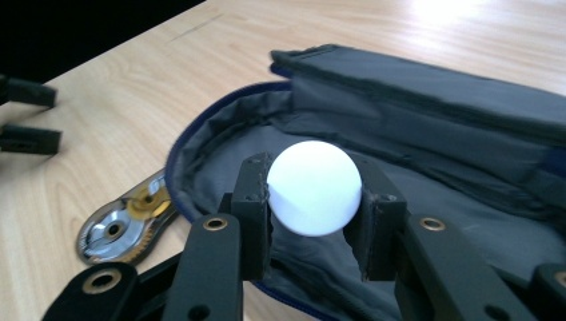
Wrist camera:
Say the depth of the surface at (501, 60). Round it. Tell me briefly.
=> Close to 24 centimeters.
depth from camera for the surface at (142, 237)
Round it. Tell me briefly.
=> Estimated at 18 centimeters.
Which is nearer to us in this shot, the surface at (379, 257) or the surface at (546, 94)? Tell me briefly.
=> Going with the surface at (379, 257).
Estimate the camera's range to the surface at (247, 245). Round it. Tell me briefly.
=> Depth: 8 centimeters.
